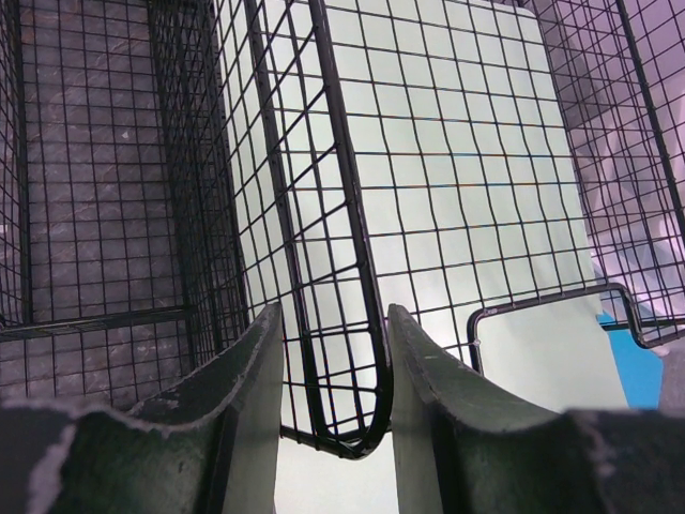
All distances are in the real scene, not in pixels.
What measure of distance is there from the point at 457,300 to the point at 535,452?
387 mm

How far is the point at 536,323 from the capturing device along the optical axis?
440mm

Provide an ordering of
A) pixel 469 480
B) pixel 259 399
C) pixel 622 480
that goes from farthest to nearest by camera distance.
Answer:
1. pixel 259 399
2. pixel 469 480
3. pixel 622 480

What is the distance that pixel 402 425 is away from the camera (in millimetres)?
103

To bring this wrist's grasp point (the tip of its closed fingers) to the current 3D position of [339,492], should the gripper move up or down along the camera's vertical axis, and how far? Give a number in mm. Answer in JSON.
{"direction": "down", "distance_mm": 155}

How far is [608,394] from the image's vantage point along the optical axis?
18.06 inches

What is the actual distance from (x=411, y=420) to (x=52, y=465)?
70mm

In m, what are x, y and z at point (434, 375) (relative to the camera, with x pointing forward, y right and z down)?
(0.089, 0.018, 0.023)

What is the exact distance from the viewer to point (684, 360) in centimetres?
55.6

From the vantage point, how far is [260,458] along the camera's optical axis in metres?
0.090

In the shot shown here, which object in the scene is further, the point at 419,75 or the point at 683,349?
the point at 683,349

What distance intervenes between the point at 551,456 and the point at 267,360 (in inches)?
2.84

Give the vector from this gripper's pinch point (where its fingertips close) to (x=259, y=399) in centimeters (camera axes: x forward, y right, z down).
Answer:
(-6.1, -1.5, 0.8)

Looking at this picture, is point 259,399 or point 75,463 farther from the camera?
point 259,399

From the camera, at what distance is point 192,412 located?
69 mm

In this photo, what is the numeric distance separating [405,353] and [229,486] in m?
0.049

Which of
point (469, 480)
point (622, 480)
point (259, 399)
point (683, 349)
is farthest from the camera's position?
point (683, 349)

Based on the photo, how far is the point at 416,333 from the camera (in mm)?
115

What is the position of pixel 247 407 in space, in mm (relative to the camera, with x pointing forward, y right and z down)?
(78, -16, 25)

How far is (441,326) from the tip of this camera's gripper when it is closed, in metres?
0.275

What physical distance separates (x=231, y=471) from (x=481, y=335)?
0.373 m

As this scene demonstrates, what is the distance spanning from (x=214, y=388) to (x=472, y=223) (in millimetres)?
399

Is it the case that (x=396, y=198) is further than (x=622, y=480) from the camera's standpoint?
Yes

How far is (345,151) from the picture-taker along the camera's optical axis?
0.153 metres

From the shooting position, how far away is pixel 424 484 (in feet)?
0.255

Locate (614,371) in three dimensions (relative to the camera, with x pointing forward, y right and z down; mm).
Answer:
(472, 281, 118)

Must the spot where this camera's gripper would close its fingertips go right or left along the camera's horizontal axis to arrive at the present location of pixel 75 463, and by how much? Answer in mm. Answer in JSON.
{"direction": "left", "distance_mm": 19}
